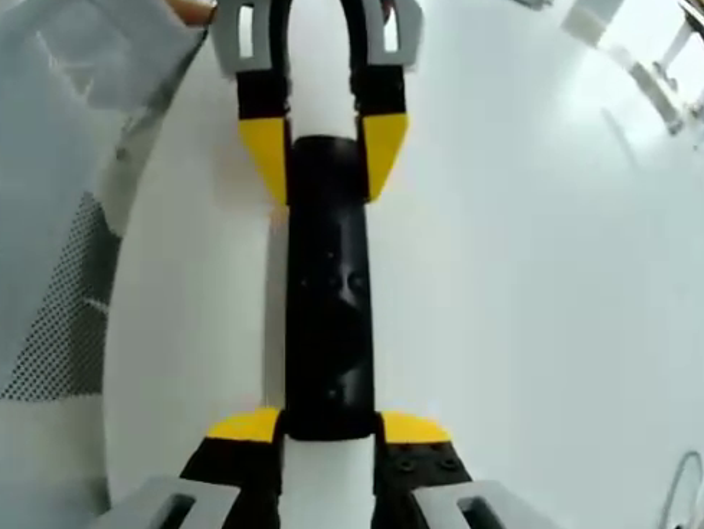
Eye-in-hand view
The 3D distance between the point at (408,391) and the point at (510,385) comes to 68mm.
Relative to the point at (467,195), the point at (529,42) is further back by 154mm.
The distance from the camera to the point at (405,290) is 166mm.
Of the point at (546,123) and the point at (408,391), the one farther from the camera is the point at (546,123).
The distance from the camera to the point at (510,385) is 157mm.
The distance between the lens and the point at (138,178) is 164mm.
